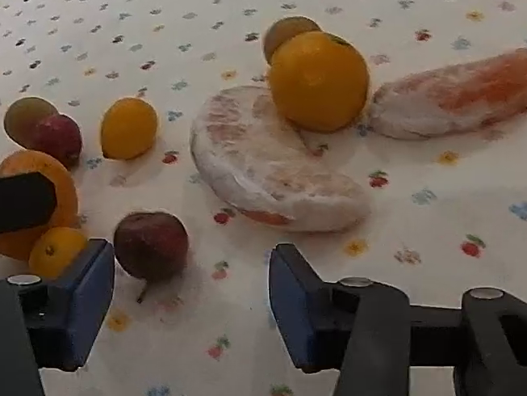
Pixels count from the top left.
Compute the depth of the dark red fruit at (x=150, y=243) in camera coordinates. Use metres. 0.193 m.
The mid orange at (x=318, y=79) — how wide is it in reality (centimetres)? 3.9 cm.
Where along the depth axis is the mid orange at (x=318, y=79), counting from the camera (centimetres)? 21.5 cm.
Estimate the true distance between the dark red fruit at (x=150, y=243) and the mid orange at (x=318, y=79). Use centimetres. 8.3 cm.
